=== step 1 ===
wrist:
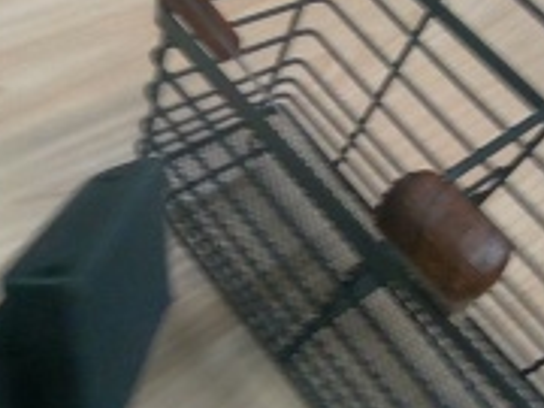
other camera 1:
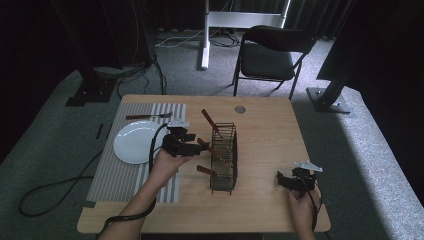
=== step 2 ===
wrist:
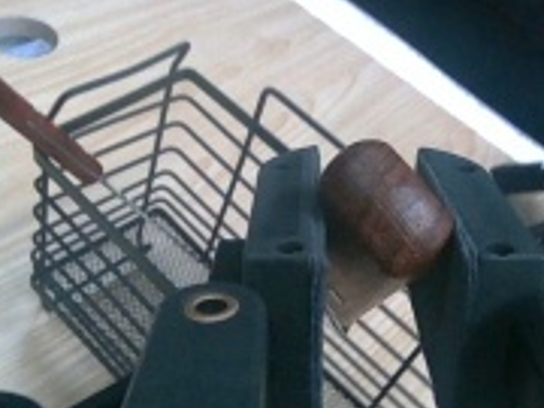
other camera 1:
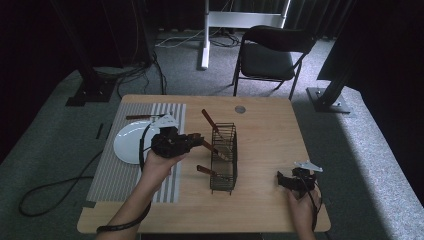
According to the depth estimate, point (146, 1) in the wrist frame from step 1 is 36.0 centimetres from the camera.
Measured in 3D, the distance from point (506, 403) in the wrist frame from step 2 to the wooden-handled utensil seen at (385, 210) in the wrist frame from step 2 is 2.8 centimetres.
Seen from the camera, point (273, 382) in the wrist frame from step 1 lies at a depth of 26.3 centimetres.
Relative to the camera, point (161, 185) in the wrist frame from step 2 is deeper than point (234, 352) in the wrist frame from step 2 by 33.0 centimetres.
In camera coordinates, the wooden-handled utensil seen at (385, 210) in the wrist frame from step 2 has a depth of 8.4 centimetres.
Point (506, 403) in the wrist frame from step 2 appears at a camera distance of 8.1 centimetres.
